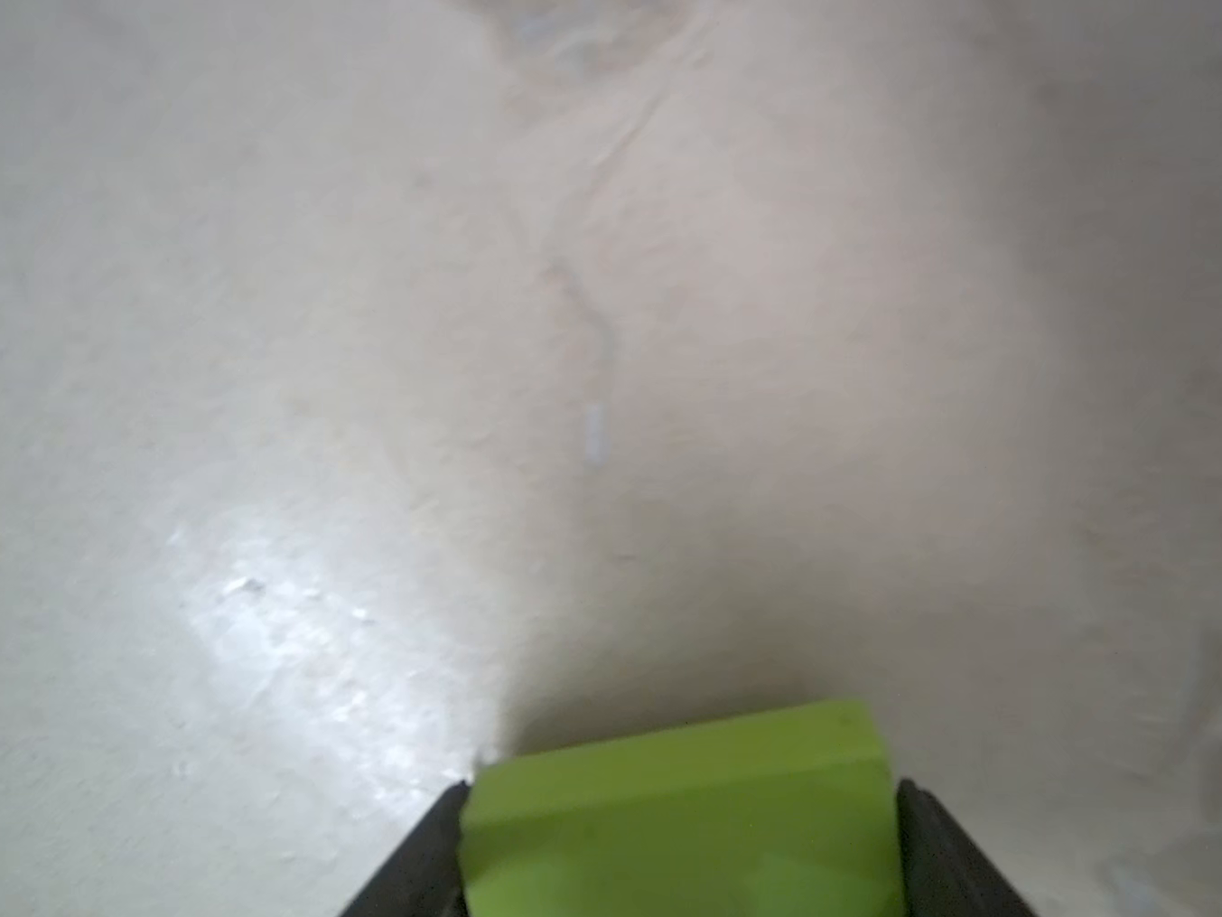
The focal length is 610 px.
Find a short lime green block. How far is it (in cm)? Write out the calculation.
Position in the image: (695, 852)
Endpoints: (467, 896), (894, 814)
Span in pixels = sqrt((894 - 467)^2 + (896 - 814)^2) = 435 px
Real span ≈ 5.9 cm
Depth = focal length * real span / span in pixels = 610 * 5.9 / 435 = 8.3 cm
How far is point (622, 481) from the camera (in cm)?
10.1
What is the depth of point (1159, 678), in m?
0.110
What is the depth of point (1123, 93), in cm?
9.8
